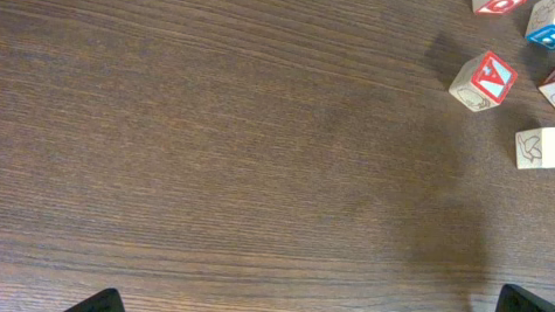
The pale cube at column 547, row 145: how far in front of the fingers, along the direction the hand points? Roughly is fine. Around 20 centimetres to go.
The pale cube at column 547, row 145 — left of the gripper or not? (yes/no) no
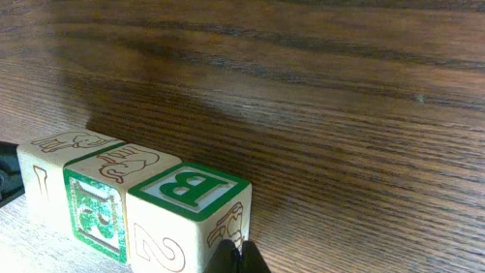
The green-bordered cube at column 190, row 204 — left of the gripper or not? (yes/no) yes
